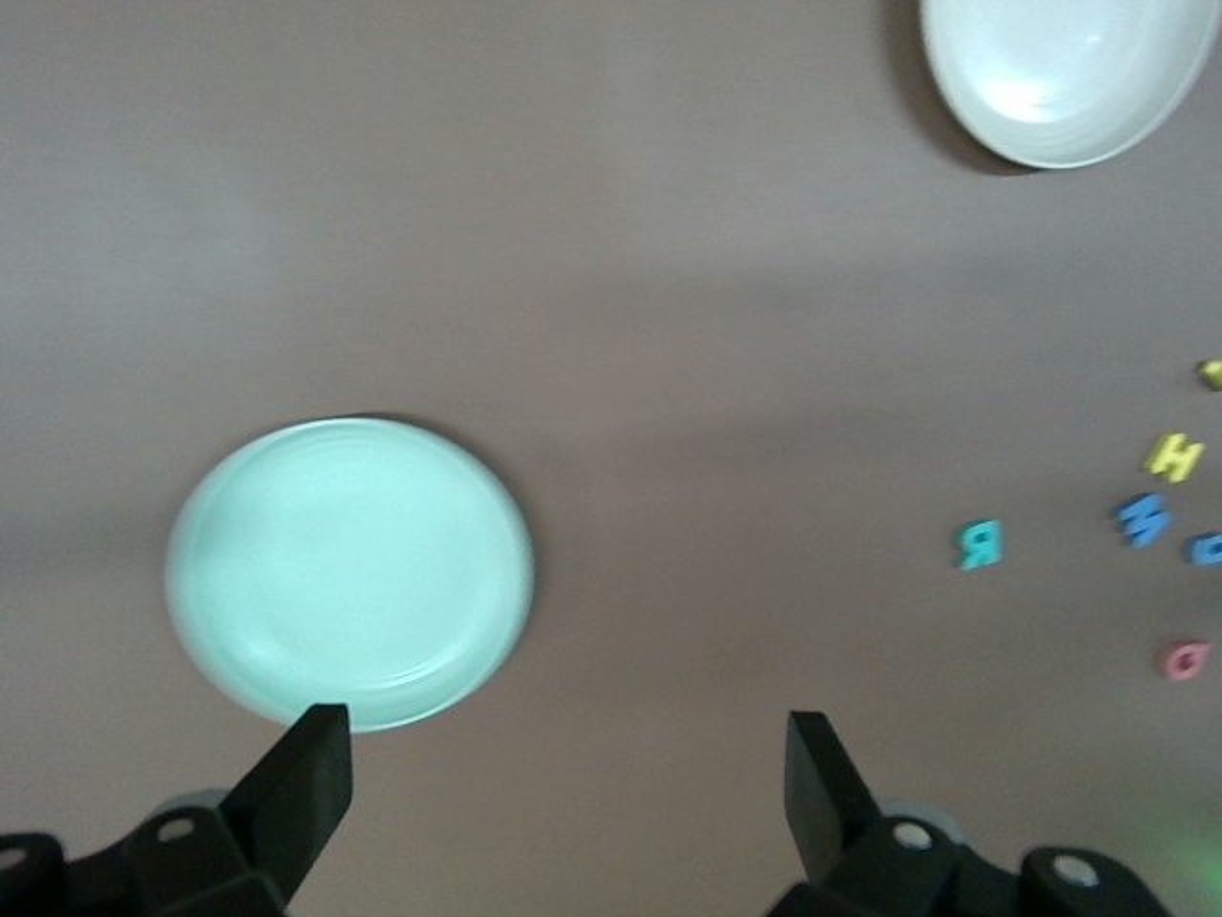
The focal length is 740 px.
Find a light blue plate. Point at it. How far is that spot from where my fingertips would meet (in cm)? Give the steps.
Where the fingertips would meet: pixel (570, 746), depth ≈ 16.4 cm
Light blue plate: pixel (350, 564), depth ≈ 45.7 cm
Forward = object depth - fingertip depth = 45.7 - 16.4 = 29.3 cm
Right of the fingertips ≈ -15.4 cm
Down from the fingertips ≈ -0.2 cm
Total distance = √(forward² + right² + down²) = √(29.3² + (-15.4)² + (-0.2)²) = 33.1 cm
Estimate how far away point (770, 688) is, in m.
0.543
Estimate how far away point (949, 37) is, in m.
0.440
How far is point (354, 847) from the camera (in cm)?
51.1
